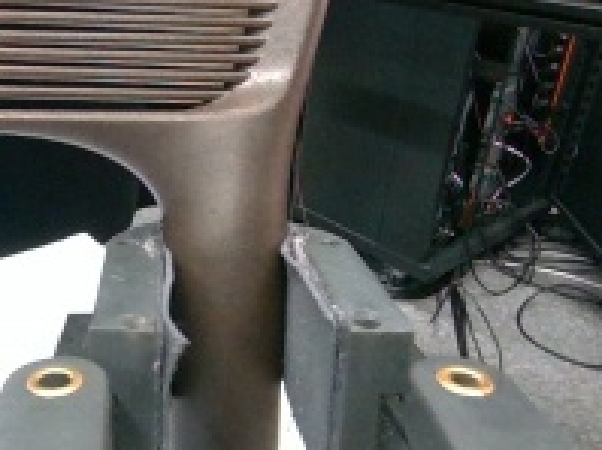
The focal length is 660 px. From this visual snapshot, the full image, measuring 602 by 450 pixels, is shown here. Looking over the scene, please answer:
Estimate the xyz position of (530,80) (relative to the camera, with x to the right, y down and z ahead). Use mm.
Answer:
(541, -351, 1739)

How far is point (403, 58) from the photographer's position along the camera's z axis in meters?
1.458

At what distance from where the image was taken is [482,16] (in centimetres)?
96.9

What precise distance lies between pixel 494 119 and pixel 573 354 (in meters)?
0.556

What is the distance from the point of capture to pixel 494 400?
0.228 feet

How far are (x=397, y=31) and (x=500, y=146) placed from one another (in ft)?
1.424

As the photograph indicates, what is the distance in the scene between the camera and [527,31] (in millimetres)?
1669

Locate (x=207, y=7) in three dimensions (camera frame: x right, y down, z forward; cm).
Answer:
(-1.2, -2.8, 8.4)

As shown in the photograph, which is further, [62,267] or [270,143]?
[62,267]

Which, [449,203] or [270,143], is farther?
[449,203]

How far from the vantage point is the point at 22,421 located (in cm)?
5.7

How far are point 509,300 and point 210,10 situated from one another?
163.6 cm

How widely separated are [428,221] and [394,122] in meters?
0.231

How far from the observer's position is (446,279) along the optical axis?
5.379ft

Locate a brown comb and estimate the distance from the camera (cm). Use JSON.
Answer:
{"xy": [210, 152], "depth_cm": 8.3}

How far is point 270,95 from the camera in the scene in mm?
85

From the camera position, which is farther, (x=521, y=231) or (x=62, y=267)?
(x=521, y=231)

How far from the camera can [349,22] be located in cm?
150.9
